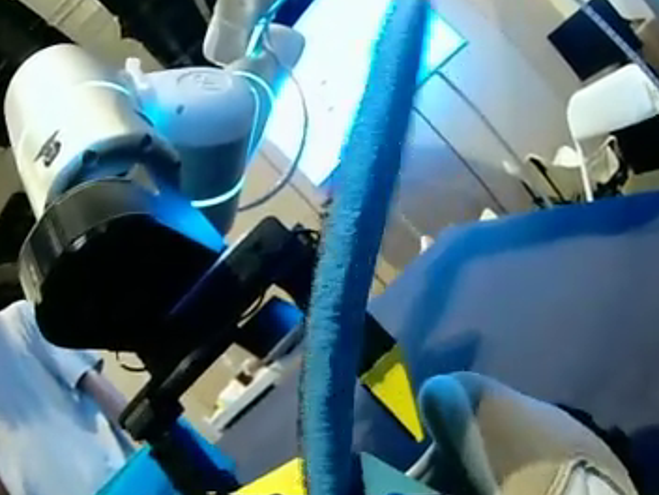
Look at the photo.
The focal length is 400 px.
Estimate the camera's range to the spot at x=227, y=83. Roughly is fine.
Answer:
0.31 meters.
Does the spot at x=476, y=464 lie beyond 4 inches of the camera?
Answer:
No.
